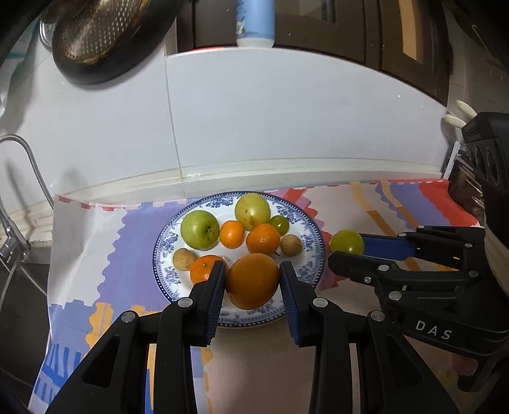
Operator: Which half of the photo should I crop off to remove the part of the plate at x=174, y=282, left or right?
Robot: Left.
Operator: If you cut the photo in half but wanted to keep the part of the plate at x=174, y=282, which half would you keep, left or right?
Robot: Left.
